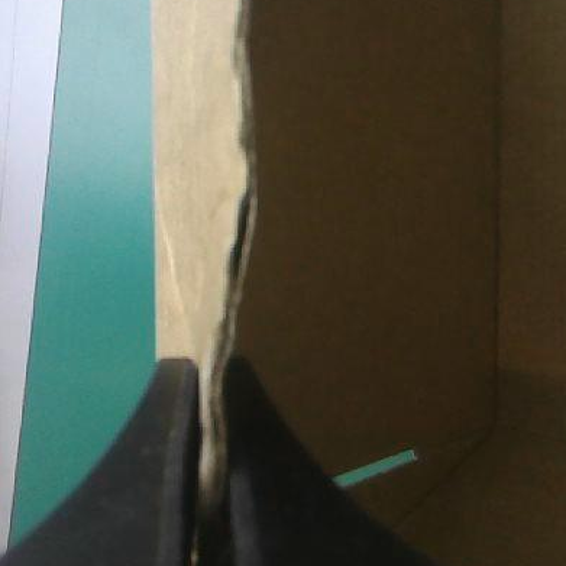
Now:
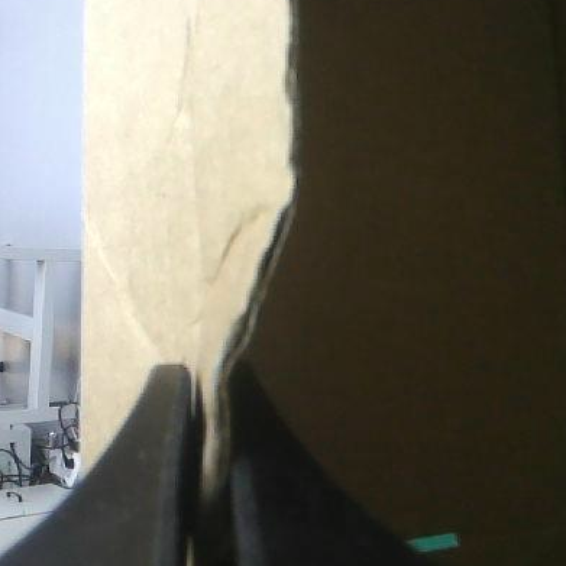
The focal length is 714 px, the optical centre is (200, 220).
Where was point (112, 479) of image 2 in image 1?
on the gripper
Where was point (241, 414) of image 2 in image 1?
on the gripper
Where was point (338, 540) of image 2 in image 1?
on the gripper
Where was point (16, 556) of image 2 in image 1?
on the gripper
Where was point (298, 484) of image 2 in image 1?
on the gripper
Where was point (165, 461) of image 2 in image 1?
on the gripper
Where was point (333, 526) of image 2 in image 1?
on the gripper
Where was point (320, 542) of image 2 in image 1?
on the gripper
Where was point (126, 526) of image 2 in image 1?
on the gripper
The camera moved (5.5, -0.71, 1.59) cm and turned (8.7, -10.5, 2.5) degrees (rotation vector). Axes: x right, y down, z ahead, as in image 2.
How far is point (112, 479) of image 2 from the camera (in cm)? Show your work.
Same point in image 1: it moves with the camera, so can't triangulate
Estimated depth ≈ 8.0 cm
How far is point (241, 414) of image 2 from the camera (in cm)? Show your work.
Same point in image 1: it moves with the camera, so can't triangulate
Estimated depth ≈ 9.5 cm
